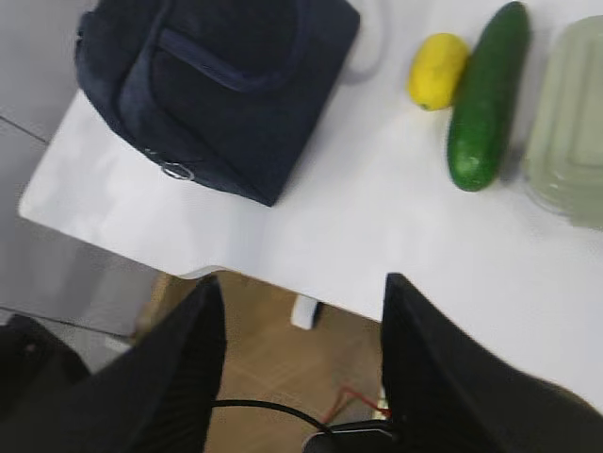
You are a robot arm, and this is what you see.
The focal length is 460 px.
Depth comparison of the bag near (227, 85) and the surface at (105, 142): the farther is the surface at (105, 142).
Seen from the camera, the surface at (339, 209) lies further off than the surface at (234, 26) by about 5.9 centimeters.
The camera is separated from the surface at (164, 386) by 7.3 centimeters.
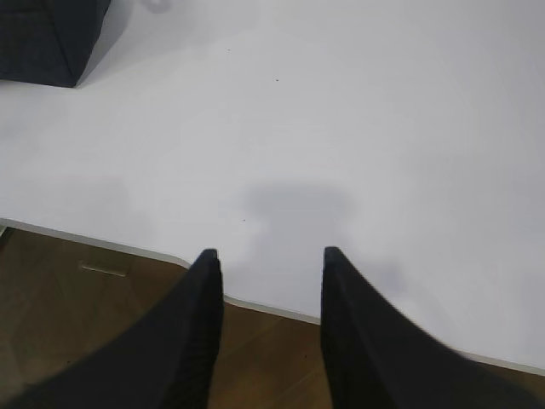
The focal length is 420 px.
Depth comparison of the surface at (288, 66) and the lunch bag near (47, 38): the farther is the surface at (288, 66).
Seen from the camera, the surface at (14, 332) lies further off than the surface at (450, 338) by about 72.8 centimeters.
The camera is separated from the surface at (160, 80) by 46.4 centimeters.
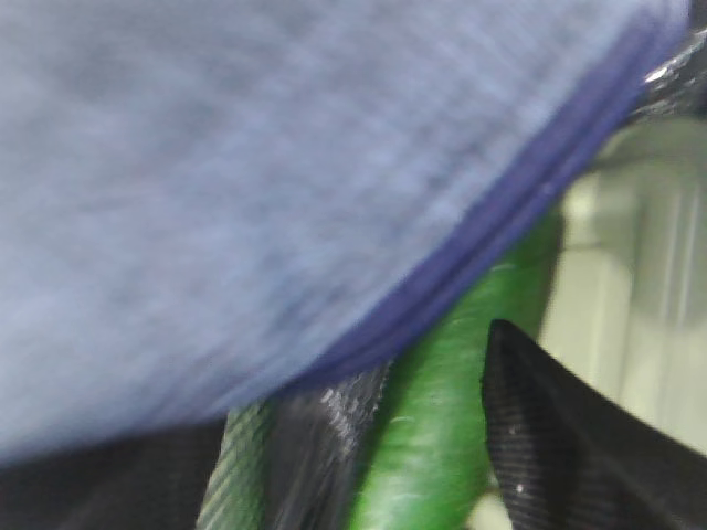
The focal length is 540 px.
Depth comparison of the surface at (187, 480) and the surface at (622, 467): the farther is the surface at (187, 480).
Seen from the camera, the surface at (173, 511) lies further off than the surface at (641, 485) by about 2.7 centimeters.
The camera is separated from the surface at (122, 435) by 7.6 centimeters.
